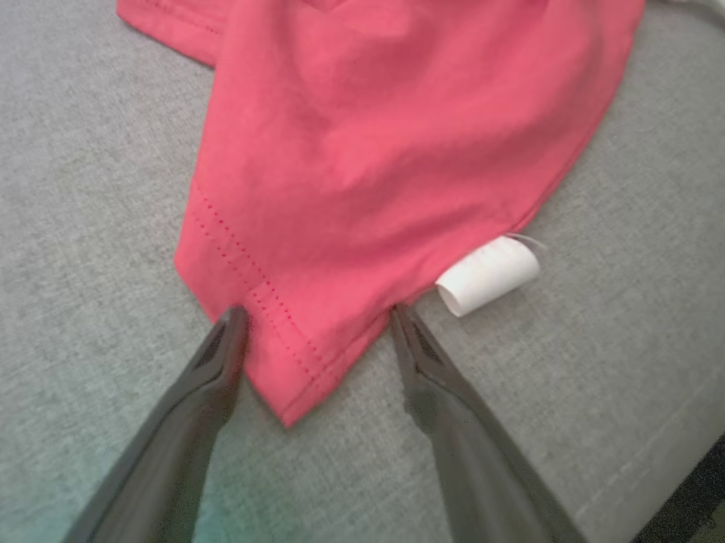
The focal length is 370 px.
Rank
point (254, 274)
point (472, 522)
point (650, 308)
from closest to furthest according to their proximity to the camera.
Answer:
point (472, 522) < point (254, 274) < point (650, 308)

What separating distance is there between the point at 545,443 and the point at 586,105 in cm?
11.6

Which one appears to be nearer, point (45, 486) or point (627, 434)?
point (45, 486)

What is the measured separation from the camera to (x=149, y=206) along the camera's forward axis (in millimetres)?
106

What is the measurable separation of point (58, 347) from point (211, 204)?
0.181ft

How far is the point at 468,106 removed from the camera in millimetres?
127

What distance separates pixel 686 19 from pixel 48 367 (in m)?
0.296

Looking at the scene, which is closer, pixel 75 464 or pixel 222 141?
pixel 75 464

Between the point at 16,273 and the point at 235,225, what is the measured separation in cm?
6.5

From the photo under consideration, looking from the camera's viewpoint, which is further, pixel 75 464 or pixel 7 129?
pixel 7 129

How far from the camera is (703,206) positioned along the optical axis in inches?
5.49

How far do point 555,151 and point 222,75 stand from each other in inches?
4.33

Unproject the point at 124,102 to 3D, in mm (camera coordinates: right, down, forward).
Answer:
(-85, -61, 125)

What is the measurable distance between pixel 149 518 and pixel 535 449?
0.290ft

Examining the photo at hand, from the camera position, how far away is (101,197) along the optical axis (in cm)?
10.5

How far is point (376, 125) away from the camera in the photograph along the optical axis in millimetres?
118

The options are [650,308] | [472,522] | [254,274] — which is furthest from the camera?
[650,308]

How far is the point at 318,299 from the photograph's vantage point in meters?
0.098

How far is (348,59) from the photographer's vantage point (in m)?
0.124

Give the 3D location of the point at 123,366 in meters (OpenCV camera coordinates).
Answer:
(-0.061, 0.024, 0.087)

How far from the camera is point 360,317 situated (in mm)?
98

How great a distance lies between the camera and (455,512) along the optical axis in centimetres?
6.8

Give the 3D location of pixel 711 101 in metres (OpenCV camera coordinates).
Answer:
(0.144, -0.070, 0.165)
